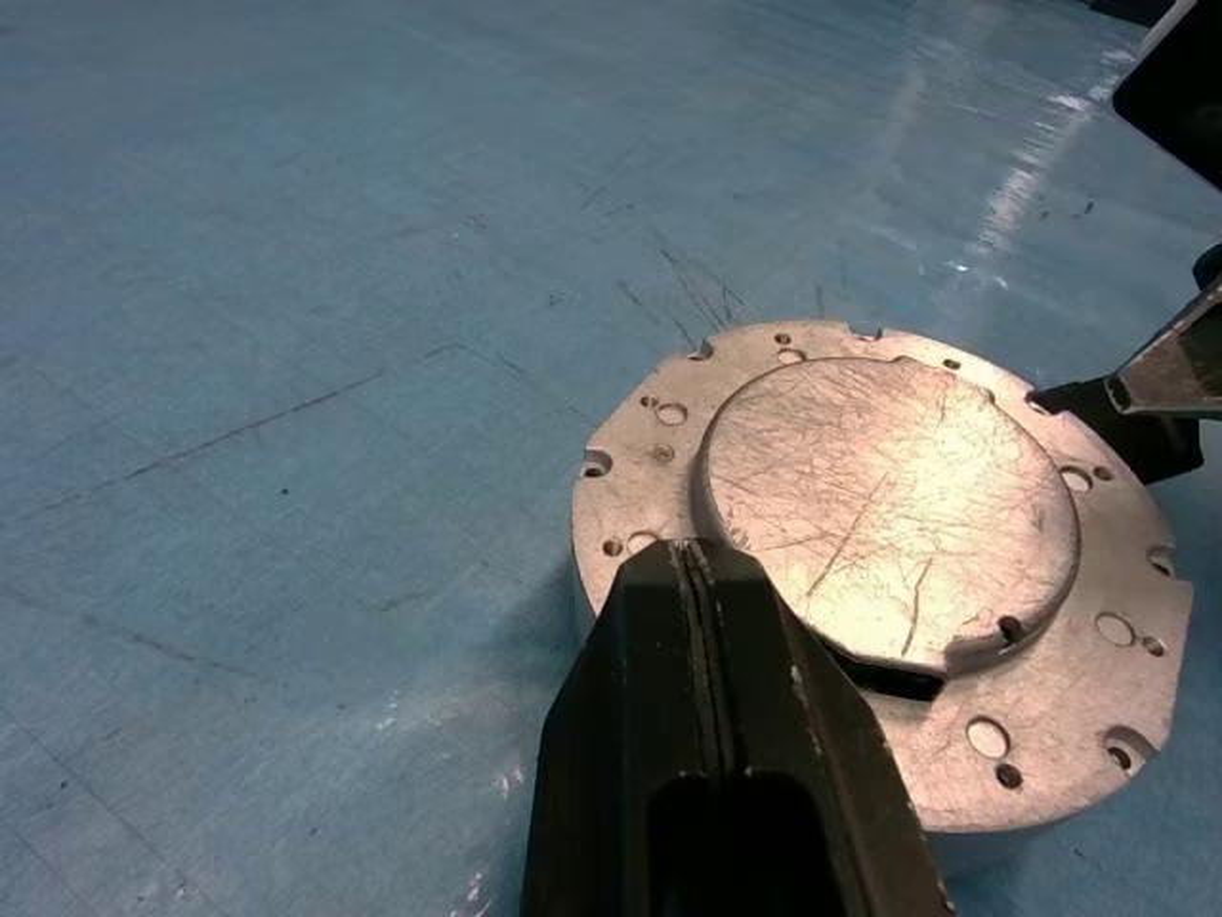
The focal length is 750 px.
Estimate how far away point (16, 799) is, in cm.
10.2
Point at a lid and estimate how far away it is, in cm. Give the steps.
Position in the image: (886, 509)
Edge pixels: (764, 375), (1022, 633)
Apparent span = sqrt((1022 - 764)^2 + (633 - 375)^2) = 365 px
Physical span: about 5.6 cm
Depth = focal length * physical span / apparent span = 750 * 5.6 / 365 = 11.5 cm
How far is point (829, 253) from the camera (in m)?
0.25
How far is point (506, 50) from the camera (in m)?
0.32
